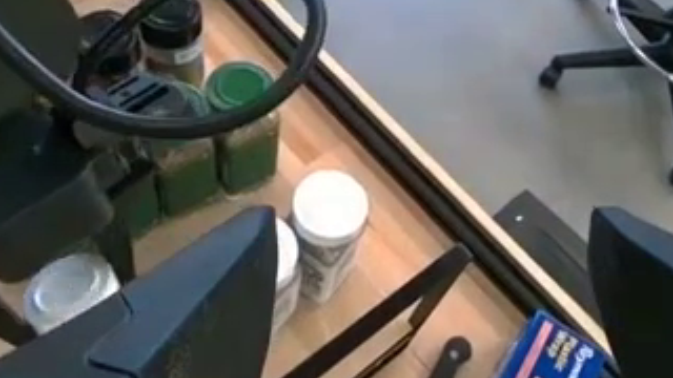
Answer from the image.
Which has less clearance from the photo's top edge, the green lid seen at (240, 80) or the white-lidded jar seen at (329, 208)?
the green lid

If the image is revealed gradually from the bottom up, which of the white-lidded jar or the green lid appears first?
the white-lidded jar

